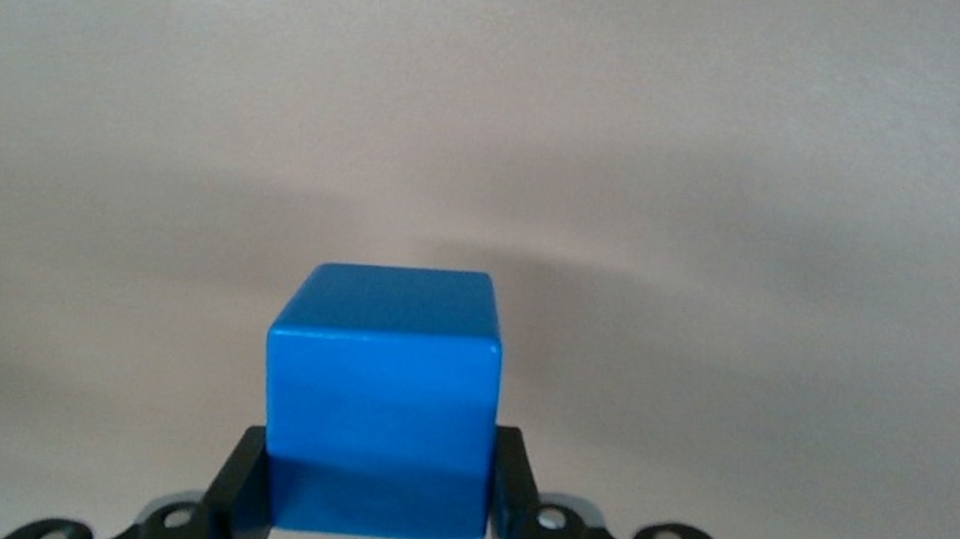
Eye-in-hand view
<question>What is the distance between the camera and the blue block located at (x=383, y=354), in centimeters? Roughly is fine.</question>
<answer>13 centimeters</answer>
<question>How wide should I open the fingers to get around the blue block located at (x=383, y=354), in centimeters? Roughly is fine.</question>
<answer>5 centimeters</answer>
